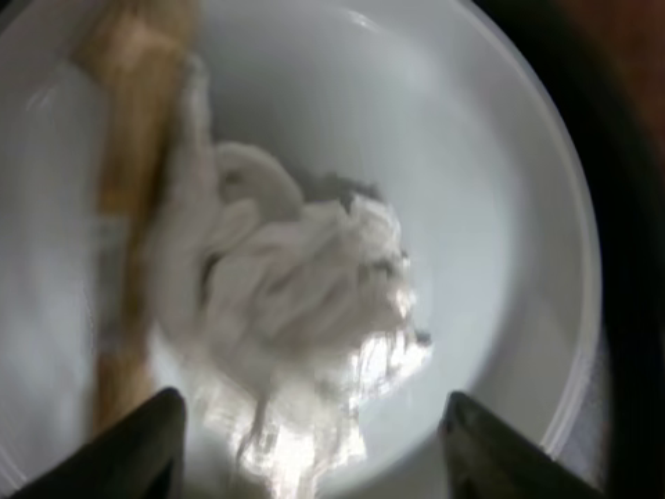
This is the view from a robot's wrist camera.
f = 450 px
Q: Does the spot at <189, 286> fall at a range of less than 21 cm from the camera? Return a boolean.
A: True
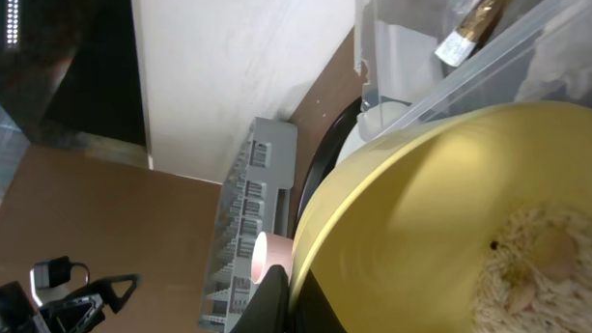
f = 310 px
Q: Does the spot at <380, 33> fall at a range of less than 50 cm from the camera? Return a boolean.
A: True
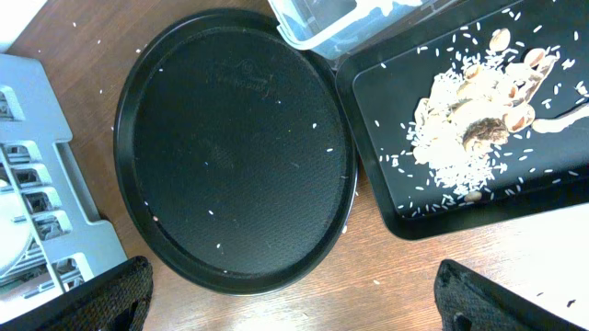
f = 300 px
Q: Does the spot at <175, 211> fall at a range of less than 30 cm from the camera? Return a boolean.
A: False
